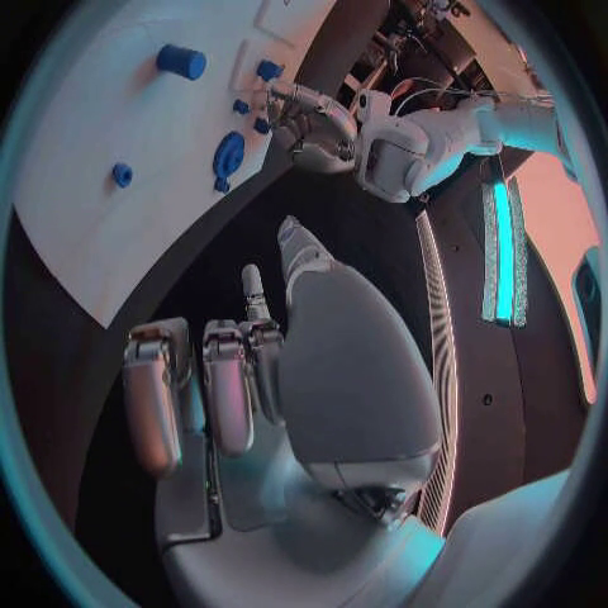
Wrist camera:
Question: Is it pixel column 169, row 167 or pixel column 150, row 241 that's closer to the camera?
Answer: Pixel column 169, row 167 is closer.

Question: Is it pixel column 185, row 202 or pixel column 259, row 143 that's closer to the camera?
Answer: Pixel column 185, row 202 is closer.

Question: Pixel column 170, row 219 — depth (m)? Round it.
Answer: It's about 0.18 m away.

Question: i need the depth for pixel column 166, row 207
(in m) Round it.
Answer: 0.16 m, roughly.

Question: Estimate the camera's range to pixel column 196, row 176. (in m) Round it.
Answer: About 0.18 m.

